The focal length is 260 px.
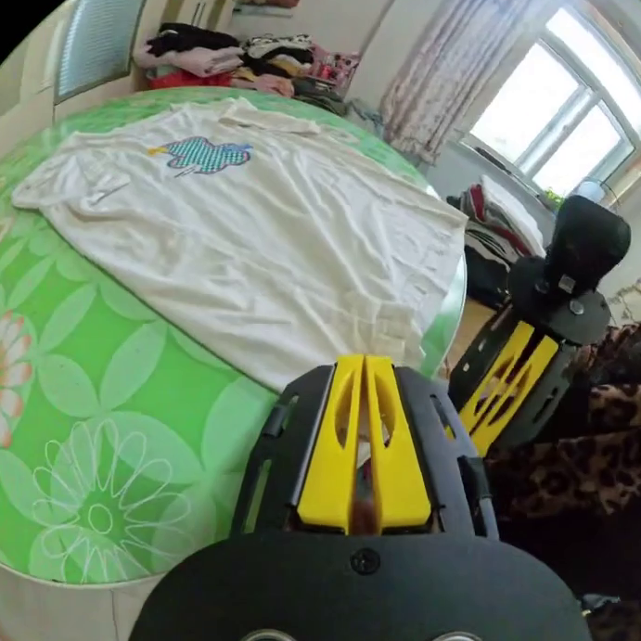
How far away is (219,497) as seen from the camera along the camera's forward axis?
122mm

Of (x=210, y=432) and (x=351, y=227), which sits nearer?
(x=210, y=432)

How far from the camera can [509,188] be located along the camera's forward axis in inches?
73.30

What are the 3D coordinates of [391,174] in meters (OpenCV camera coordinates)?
(0.127, -0.286, 0.456)

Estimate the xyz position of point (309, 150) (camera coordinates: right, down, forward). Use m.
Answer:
(-0.028, -0.311, 0.430)

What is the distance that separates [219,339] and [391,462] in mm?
147

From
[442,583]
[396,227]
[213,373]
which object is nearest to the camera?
[442,583]

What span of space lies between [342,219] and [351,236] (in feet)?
0.106

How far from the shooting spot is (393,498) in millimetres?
55

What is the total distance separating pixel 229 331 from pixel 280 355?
0.041 metres

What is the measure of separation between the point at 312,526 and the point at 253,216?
0.920ft

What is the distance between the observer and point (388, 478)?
61 millimetres

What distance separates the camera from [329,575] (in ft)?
0.117

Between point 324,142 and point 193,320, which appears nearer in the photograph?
point 193,320

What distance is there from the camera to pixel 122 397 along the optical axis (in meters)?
0.135

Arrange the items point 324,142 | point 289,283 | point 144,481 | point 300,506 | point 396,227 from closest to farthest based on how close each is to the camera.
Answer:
point 300,506 → point 144,481 → point 289,283 → point 396,227 → point 324,142

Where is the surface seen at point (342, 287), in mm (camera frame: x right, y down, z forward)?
(20, -31, 243)

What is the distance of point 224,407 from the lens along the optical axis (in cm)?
15.4

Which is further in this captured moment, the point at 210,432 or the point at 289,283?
the point at 289,283

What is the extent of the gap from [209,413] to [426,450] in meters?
0.133

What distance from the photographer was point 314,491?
0.061 m

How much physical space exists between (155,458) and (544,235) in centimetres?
322.2

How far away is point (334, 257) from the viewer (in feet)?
0.864
